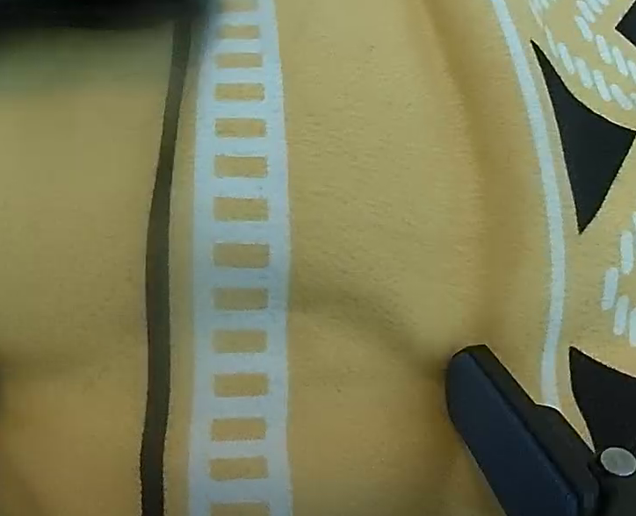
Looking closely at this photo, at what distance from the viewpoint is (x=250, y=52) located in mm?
113

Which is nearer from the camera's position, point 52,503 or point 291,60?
point 52,503

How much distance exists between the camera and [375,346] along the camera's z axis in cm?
10.0

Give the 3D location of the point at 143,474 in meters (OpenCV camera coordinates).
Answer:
(-0.030, 0.040, 0.088)

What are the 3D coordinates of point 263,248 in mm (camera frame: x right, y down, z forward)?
(-10, -2, 101)

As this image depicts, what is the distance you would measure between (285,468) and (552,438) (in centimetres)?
4.6

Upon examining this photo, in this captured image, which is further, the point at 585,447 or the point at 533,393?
the point at 533,393

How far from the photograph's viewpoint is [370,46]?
11.9cm

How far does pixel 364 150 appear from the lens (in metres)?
0.11

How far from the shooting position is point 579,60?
13.1 centimetres

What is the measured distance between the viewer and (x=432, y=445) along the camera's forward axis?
0.321 feet

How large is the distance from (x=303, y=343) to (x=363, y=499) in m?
0.03

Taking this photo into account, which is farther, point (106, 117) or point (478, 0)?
point (478, 0)

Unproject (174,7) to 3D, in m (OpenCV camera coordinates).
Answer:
(-0.033, -0.059, 0.114)

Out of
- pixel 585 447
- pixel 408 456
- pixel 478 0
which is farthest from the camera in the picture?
pixel 478 0

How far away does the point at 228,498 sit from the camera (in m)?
0.09

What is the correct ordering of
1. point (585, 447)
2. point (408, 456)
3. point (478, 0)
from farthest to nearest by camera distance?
1. point (478, 0)
2. point (408, 456)
3. point (585, 447)

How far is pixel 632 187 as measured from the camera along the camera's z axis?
0.388 ft

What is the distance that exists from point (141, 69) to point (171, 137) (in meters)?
0.02

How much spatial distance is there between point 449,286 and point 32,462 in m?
0.09

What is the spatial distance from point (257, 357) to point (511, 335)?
51 millimetres

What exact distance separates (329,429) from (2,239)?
7.3cm

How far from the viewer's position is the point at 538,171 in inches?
4.45
